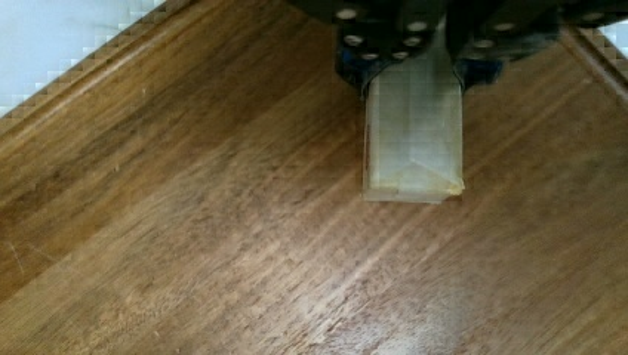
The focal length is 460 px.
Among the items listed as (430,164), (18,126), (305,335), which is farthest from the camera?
(18,126)

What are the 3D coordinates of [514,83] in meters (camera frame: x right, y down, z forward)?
(0.078, -0.036, 0.184)

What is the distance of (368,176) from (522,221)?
0.216 feet

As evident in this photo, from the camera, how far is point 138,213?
0.182m

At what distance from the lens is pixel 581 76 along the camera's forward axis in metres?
0.184

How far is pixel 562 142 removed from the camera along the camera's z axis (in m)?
0.179

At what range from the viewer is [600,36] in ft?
0.610

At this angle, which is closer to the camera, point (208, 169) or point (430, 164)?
point (430, 164)

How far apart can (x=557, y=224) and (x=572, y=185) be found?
1.6 centimetres

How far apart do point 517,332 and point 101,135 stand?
0.588 feet

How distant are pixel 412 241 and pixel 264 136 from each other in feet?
0.235

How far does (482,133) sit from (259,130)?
0.291 ft

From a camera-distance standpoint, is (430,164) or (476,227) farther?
(476,227)

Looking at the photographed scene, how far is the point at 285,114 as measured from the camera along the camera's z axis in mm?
187

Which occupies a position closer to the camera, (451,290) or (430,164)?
(430,164)

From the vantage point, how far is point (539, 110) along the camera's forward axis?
0.597 ft

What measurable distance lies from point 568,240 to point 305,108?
0.369 feet

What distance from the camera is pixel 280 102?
0.187 m

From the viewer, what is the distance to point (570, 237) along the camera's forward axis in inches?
6.80

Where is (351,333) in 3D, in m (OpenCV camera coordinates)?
(0.011, 0.060, 0.170)

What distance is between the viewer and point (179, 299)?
175mm

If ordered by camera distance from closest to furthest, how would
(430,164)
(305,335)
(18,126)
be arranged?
1. (430,164)
2. (305,335)
3. (18,126)

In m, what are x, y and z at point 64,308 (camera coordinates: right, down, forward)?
(-0.099, 0.052, 0.176)
